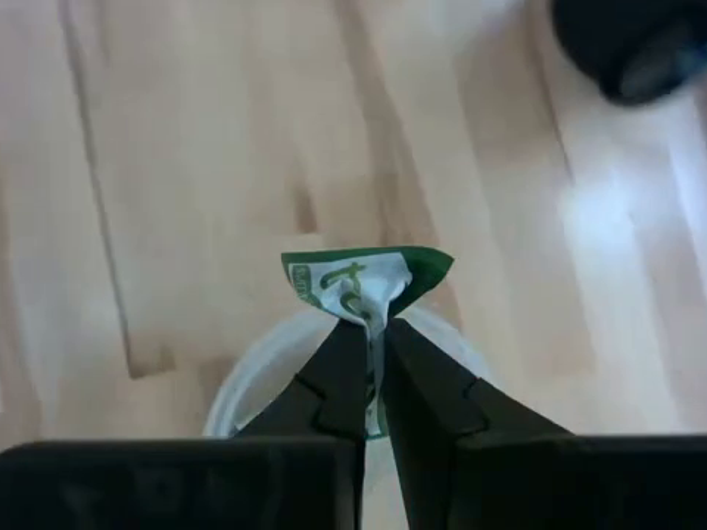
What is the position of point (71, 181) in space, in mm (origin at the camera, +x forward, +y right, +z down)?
(185, -111, -33)

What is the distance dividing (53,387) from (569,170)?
0.862 feet

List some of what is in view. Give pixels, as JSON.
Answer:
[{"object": "small clear cup", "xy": [240, 396]}]

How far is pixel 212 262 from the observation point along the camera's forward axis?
0.198m

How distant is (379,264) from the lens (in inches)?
4.30

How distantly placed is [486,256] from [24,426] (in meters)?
0.209

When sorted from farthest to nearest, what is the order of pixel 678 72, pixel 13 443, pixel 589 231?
pixel 589 231
pixel 678 72
pixel 13 443

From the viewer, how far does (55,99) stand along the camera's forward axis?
0.611 feet

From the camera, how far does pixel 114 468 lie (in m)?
0.033

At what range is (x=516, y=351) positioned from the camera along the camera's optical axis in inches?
9.37

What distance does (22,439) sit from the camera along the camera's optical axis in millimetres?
170

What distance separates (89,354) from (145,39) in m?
0.133

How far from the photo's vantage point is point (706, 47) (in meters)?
0.217

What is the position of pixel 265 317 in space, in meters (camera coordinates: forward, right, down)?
(0.202, -0.037, 0.022)

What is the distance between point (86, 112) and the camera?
0.189 m

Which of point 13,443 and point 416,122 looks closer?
point 13,443

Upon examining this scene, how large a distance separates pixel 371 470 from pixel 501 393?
0.510ft

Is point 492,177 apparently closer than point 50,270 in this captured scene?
No
